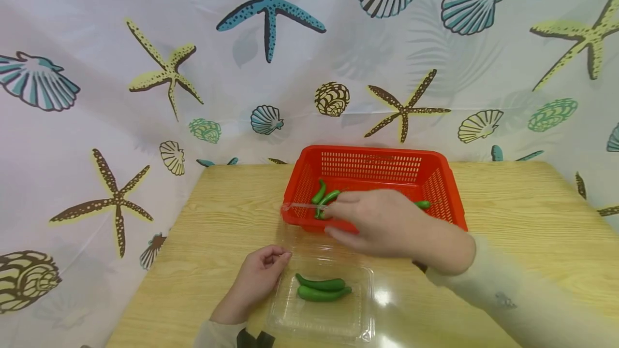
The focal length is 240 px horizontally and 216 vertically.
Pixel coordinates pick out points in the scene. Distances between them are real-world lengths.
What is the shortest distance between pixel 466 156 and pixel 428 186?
0.190m

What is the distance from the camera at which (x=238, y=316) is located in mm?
382

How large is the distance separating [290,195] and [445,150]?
443 mm

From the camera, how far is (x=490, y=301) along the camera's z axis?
0.248 metres

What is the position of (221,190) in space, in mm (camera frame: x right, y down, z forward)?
(-242, 52, 681)

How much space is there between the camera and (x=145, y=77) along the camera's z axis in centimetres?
46.0

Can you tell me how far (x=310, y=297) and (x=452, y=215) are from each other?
317 millimetres

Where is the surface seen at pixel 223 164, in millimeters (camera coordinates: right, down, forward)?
(-267, -33, 763)

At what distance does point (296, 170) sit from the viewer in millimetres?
576

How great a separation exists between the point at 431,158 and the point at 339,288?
0.383m

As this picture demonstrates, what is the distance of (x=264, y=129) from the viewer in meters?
0.640

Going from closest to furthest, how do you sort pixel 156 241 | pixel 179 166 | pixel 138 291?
pixel 138 291, pixel 156 241, pixel 179 166

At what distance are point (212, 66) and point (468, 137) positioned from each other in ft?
2.120

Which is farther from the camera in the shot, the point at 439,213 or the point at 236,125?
the point at 236,125

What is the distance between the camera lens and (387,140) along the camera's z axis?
0.653m

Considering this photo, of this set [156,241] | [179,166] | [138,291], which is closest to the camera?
[138,291]

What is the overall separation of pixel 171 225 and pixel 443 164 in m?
0.676

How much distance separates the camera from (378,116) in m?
0.600

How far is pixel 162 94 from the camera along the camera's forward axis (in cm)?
50.6

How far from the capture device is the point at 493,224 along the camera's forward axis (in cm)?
53.9

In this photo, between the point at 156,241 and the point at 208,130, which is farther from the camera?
the point at 208,130

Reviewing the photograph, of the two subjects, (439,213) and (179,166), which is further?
(179,166)

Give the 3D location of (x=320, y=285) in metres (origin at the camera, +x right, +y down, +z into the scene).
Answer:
(0.024, 0.238, 0.464)
